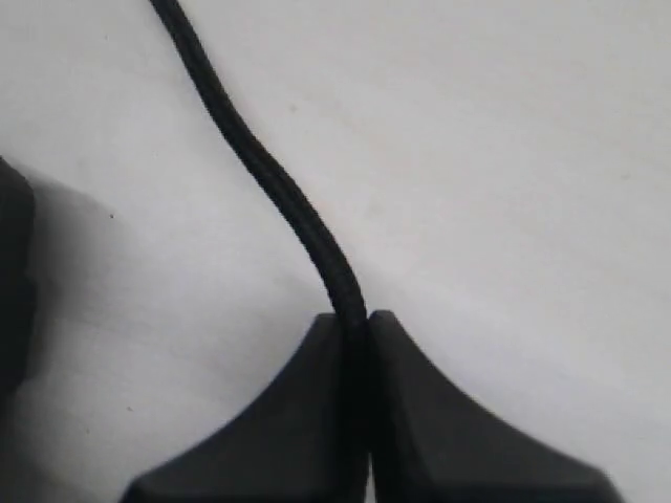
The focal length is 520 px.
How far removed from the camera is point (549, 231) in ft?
0.513

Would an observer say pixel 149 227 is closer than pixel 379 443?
No

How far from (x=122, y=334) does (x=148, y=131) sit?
5.9 cm

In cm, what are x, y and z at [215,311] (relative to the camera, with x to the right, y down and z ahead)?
(-3.4, 2.3, 14.8)

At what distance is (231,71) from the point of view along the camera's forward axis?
0.157 metres

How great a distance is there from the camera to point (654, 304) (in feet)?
0.511

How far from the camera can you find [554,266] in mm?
155

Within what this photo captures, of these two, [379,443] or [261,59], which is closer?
[379,443]

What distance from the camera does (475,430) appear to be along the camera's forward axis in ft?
0.223

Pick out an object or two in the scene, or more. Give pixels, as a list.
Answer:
- single strand [274, 178]

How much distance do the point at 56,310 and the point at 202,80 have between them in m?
0.076

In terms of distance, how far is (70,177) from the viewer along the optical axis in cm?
15.0

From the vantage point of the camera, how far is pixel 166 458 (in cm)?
14.1

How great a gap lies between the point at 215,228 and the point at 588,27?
5.19 inches

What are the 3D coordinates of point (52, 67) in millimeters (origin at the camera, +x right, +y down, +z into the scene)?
(-83, -48, 154)

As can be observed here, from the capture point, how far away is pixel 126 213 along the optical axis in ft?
0.492
